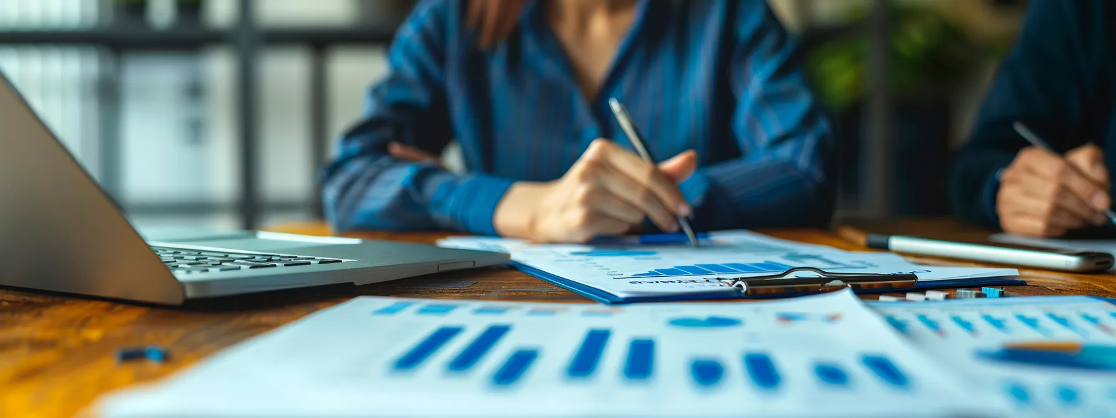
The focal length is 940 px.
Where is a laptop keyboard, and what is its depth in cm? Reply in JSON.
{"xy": [229, 260], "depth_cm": 48.4}
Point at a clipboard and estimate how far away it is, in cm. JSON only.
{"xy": [777, 283], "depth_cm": 44.7}
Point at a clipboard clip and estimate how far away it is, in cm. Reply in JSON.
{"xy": [818, 282], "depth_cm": 45.4}
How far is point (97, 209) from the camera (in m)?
0.393
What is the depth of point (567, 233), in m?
0.703
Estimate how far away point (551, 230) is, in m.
0.716
